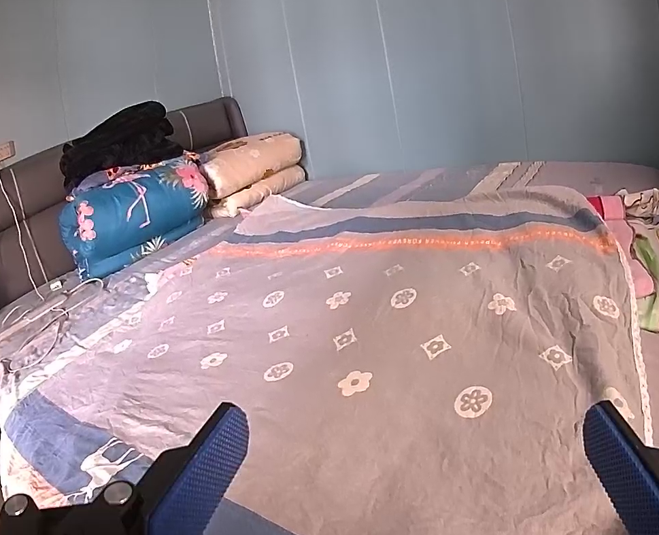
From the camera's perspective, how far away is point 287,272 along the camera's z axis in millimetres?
923

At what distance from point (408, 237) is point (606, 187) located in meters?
0.673

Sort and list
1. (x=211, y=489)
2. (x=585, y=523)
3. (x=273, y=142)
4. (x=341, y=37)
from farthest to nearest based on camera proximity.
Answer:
(x=273, y=142) > (x=341, y=37) > (x=585, y=523) > (x=211, y=489)

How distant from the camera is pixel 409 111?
1.813 m

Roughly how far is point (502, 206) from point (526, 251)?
235mm

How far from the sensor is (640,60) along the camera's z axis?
106.3 cm

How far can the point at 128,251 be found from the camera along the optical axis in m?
1.580

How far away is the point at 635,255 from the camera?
0.582 m

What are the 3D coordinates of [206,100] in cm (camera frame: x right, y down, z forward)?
(-85.0, -108.0, 252.9)

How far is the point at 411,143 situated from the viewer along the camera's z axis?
6.128 feet

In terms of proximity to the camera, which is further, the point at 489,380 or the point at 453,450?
the point at 489,380

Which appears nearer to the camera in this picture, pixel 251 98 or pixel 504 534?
pixel 504 534

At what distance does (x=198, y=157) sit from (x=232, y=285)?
3.606 ft

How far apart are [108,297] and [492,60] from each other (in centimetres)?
167.6

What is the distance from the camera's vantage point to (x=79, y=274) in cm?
161.5

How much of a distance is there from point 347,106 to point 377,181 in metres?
0.478

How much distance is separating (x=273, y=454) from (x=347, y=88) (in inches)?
74.71

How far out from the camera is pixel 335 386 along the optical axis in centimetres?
53.2

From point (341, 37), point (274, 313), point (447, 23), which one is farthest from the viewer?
point (341, 37)

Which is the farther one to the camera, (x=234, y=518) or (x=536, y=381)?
(x=536, y=381)

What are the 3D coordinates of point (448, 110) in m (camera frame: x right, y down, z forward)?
(0.493, -0.693, 1.683)

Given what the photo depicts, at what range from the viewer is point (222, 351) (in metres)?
0.706

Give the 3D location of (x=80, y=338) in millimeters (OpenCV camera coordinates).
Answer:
(-693, 177, 987)
